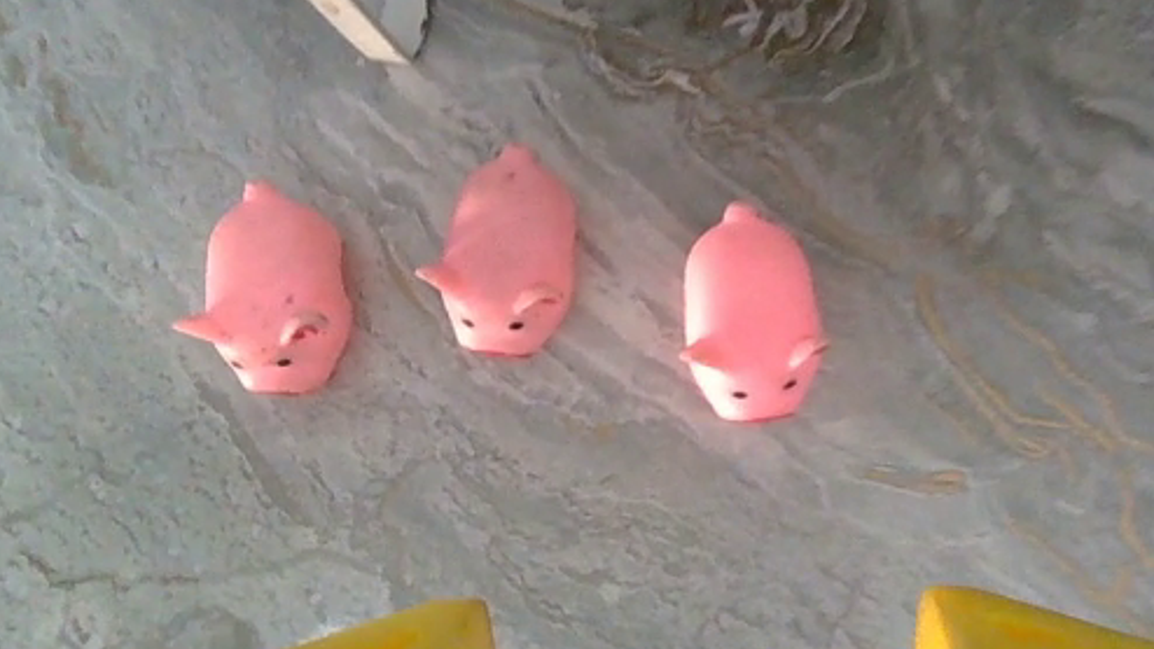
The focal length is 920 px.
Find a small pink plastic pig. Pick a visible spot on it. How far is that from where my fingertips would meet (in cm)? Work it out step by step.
Where the fingertips would meet: pixel (704, 638), depth ≈ 9.3 cm
Small pink plastic pig: pixel (279, 313), depth ≈ 20.7 cm
Forward = object depth − fingertip depth = 20.7 − 9.3 = 11.4 cm
Right of the fingertips ≈ -9.6 cm
Down from the fingertips ≈ -3.1 cm
Straight-line distance = √(forward² + right² + down²) = √(11.4² + (-9.6)² + (-3.1)²) = 15.2 cm
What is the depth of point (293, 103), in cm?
23.9
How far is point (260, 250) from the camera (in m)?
0.209
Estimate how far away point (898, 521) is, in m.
0.219
